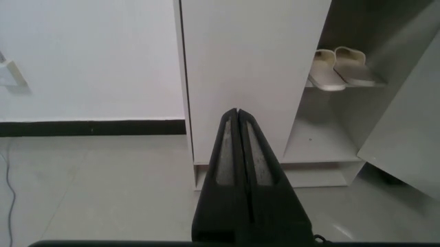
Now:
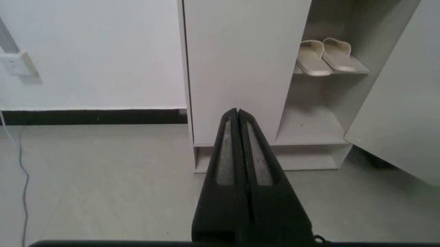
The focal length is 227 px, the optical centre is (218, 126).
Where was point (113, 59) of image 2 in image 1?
[107, 68]
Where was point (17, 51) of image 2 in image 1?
[3, 60]
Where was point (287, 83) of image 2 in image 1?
[298, 99]
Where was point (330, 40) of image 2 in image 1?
[342, 49]
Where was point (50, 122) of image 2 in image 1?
[41, 133]
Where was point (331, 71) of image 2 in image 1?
[345, 85]
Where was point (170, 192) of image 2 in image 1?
[168, 213]
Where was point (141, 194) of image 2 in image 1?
[136, 215]
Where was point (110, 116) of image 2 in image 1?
[105, 128]
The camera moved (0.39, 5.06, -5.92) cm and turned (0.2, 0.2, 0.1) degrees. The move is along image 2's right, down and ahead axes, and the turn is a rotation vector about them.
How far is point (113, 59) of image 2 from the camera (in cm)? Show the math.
Same point in image 1: (107, 68)
Lens distortion: small
With the camera's turn undone = (107, 68) rotated by (-0.2, -0.2, -0.1) degrees = (106, 69)
Disparity in y = 69 − 59 = 10 px
Pixels from centre = 69 − 126 = -57 px
Depth = (focal length × move down − pixels from centre × move ahead) ÷ disparity = (227 × 5.06 − (-57) × (-5.92)) ÷ 10 = (1148.62 − 337.44) ÷ 10 = 811.18 ÷ 10 = 81.1 cm
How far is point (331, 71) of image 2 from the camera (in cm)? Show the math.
Same point in image 1: (345, 85)
Lens distortion: small
With the camera's turn undone = (345, 85) rotated by (-0.2, -0.2, -0.1) degrees = (344, 86)
Disparity in y = 86 − 71 = 15 px
Pixels from centre = 86 − 126 = -40 px
Depth = (focal length × move down − pixels from centre × move ahead) ÷ disparity = (227 × 5.06 − (-40) × (-5.92)) ÷ 15 = (1148.62 − 236.8) ÷ 15 = 911.82 ÷ 15 = 60.8 cm
